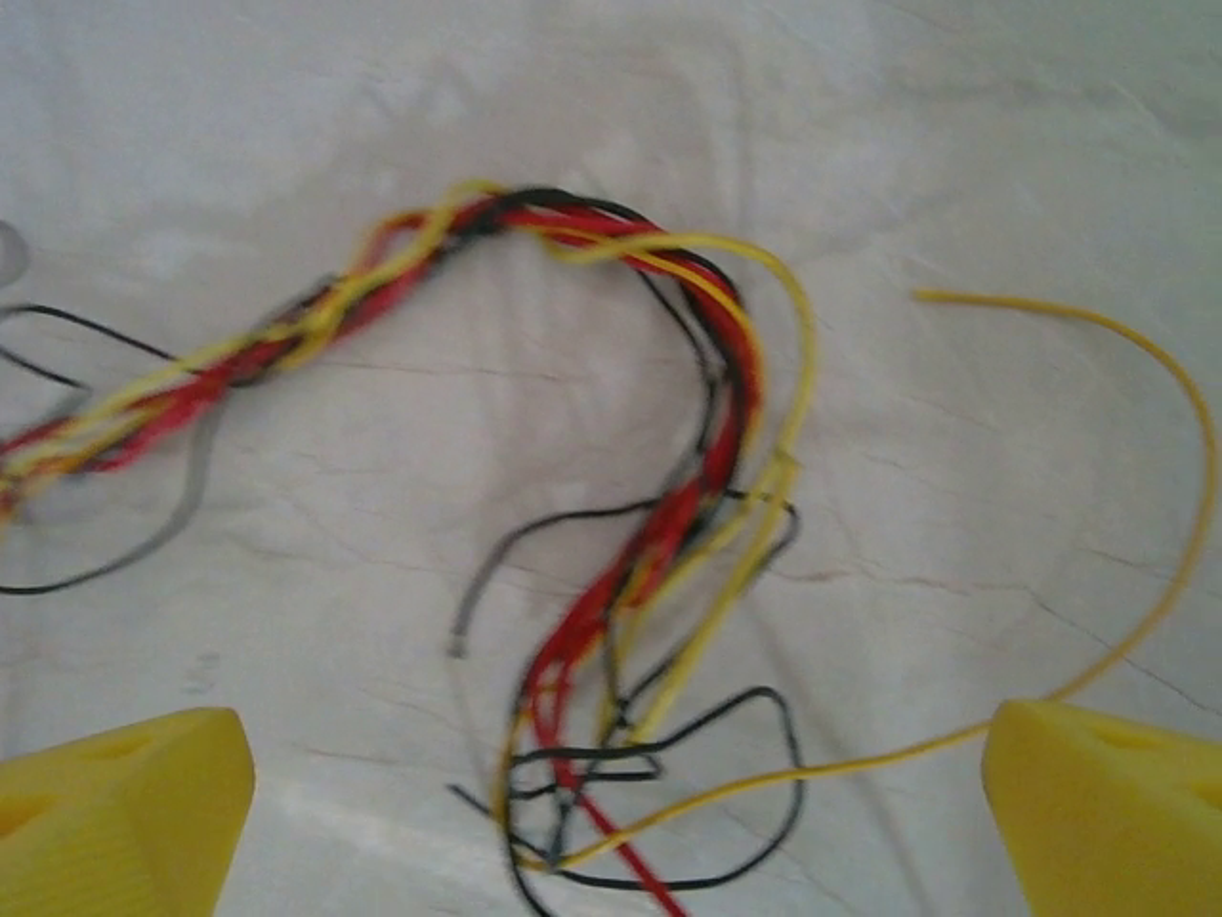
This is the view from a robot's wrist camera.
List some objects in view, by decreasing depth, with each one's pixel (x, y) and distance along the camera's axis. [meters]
yellow wire: [29, 484]; 0.194 m
yellow wire: [317, 327]; 0.185 m
black wire: [722, 377]; 0.184 m
yellow wire: [774, 482]; 0.180 m
yellow wire: [728, 532]; 0.178 m
red wire: [548, 681]; 0.177 m
yellow wire: [642, 247]; 0.171 m

